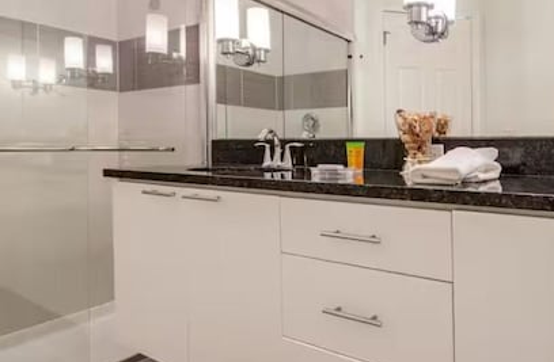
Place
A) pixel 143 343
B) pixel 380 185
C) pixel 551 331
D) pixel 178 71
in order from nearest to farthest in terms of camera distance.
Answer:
1. pixel 551 331
2. pixel 380 185
3. pixel 143 343
4. pixel 178 71

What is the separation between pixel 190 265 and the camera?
141 cm

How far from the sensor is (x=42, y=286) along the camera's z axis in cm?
242

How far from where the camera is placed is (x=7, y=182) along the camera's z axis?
2.29m

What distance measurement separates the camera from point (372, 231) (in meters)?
1.00

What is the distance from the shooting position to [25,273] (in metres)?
2.36

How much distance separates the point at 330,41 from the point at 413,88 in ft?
1.46

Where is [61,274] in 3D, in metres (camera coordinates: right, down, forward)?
(-1.15, 0.50, 2.49)

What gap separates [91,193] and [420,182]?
2.08 metres

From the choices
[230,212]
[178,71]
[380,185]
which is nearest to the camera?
[380,185]

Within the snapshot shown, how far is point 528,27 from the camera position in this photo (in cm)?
134

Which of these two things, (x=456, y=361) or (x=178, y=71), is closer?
(x=456, y=361)

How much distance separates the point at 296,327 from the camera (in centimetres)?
116

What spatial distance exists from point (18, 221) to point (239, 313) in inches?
63.1

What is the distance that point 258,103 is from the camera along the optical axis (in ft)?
7.12

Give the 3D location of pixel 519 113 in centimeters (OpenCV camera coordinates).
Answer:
(76, -21, 136)

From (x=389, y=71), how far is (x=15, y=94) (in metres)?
1.81

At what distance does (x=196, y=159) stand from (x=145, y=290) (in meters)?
0.89

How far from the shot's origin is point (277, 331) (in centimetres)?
120

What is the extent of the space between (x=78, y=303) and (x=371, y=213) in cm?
203

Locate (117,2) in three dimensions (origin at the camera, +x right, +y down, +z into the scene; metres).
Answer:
(-0.92, -1.04, 2.65)

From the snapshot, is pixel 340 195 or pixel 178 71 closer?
pixel 340 195

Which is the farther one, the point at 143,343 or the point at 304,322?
the point at 143,343
